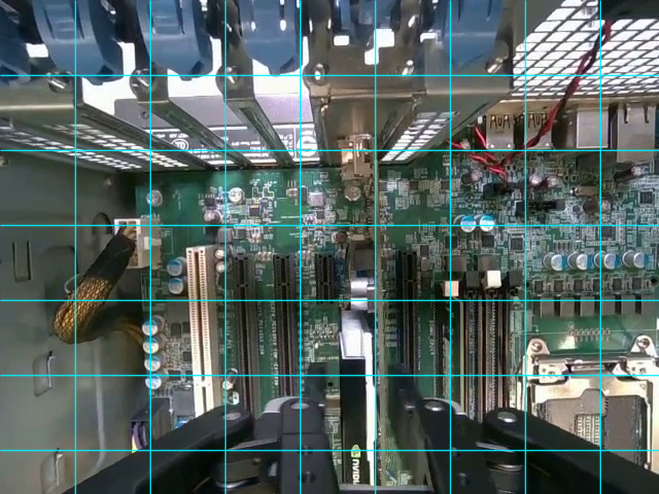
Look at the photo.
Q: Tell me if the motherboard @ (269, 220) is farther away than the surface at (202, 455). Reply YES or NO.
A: YES
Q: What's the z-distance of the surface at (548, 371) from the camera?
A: Approximately 20.3 cm.
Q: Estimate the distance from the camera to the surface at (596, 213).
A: Its depth is about 19.8 cm.
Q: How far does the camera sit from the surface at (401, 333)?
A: 20.6 cm from the camera.
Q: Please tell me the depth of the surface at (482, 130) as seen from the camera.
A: The camera is 18.7 cm from the surface at (482, 130).
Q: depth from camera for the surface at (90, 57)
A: Depth: 8.2 cm.
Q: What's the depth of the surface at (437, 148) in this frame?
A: It's roughly 20.0 cm from the lens.
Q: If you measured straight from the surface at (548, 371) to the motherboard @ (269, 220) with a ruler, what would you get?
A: The distance is about 15.9 cm.
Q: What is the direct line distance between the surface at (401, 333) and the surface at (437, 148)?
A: My estimate is 9.4 cm.
